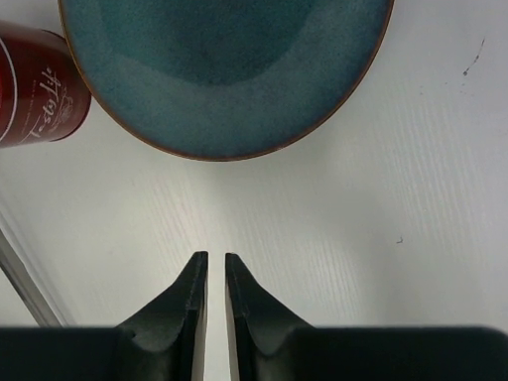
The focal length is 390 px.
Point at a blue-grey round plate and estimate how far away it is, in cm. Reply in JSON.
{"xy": [217, 63], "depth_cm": 27.1}
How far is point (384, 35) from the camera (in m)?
0.229
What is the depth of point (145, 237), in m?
0.329
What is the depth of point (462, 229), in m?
0.277
